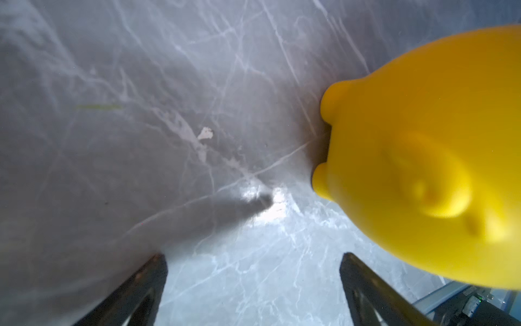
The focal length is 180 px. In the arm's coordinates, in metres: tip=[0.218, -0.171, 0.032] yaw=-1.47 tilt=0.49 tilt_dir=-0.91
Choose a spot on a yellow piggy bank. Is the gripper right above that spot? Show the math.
Yellow piggy bank: at (440, 177)
Where the gripper would land: (241, 240)
Error right in the image ≈ 0.047 m
Error up in the image ≈ 0.050 m
Image right, in the arm's axes = (cos(yaw), sin(yaw)) = (cos(-1.47), sin(-1.47)) = (0.101, -0.995)
Image up, in the arm's axes = (-sin(yaw), cos(yaw)) = (0.995, 0.101)
Move = error right * image right + error up * image up = 0.047 * (0.101, -0.995) + 0.050 * (0.995, 0.101) = (0.054, -0.042) m
Target = tip + move = (0.218, -0.171) + (0.054, -0.042) = (0.272, -0.213) m
Length of the move = sqrt(0.054^2 + (-0.042)^2) = 0.068 m
Lined up (within 0.02 m)? 0.068 >= 0.02, so no
